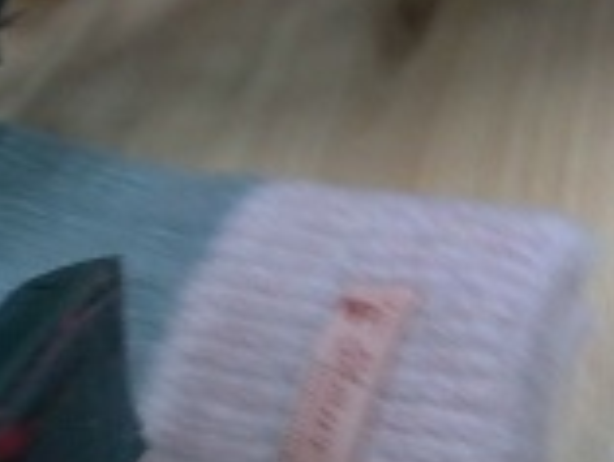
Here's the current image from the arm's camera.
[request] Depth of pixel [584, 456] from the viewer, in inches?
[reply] 5.0 in.
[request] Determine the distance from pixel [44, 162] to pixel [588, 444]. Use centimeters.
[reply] 11.6 cm.
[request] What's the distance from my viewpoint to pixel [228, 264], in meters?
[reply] 0.142 m.
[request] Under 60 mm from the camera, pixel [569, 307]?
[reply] No.
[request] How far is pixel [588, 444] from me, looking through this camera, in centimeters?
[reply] 12.8 cm.
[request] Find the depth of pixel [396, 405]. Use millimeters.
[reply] 118 mm.
